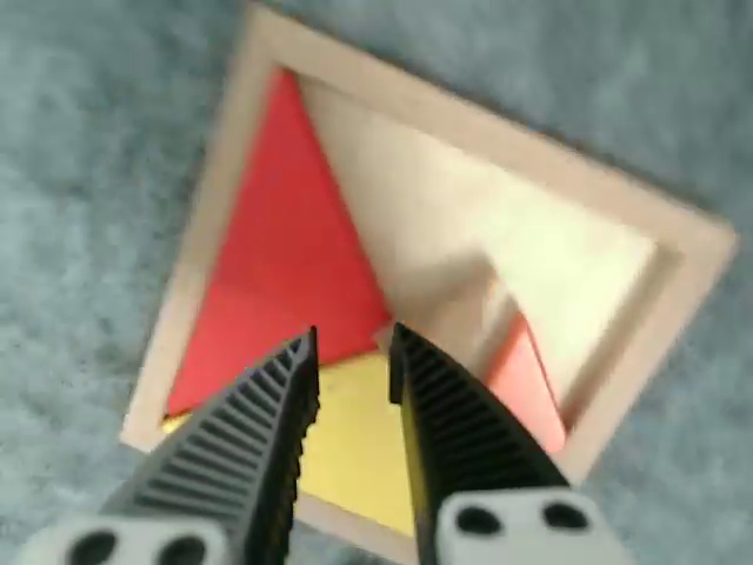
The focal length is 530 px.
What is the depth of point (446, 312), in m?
0.14
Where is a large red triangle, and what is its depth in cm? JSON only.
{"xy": [288, 230], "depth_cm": 12.8}
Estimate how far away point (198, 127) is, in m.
0.13
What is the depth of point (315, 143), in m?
0.12
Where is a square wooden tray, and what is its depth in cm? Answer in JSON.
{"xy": [471, 124], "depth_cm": 11.8}
